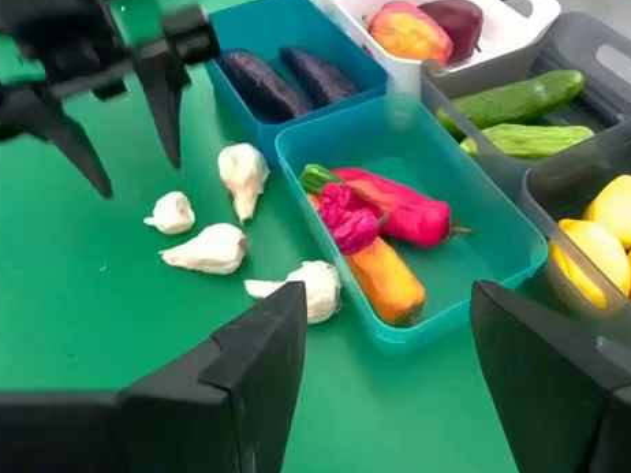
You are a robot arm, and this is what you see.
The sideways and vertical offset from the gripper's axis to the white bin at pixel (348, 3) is 1.2 centimetres left and 11.2 centimetres up.
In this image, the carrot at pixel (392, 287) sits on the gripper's right.
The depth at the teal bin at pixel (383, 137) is 39.8 centimetres.
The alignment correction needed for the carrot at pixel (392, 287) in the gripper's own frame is 1.9 centimetres right and 8.8 centimetres down.
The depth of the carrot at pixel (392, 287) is 30.2 centimetres.
